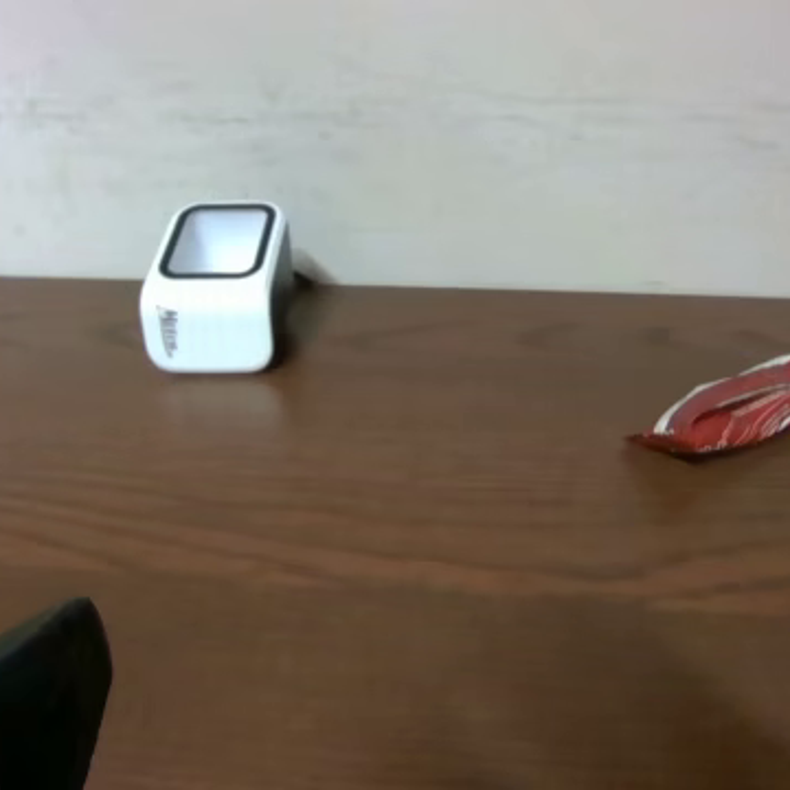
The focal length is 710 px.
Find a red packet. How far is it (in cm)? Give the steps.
Pixel: (738, 409)
Edge pixels: (739, 376), (762, 440)
Span in pixels = sqrt((762 - 739)**2 + (440 - 376)**2) = 68 px
True span ~ 4.0 cm
Depth = focal length * true span / span in pixels = 710 * 4.0 / 68 = 41.8 cm
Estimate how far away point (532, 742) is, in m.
0.26
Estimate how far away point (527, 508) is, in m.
0.37
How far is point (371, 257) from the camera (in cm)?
61.2
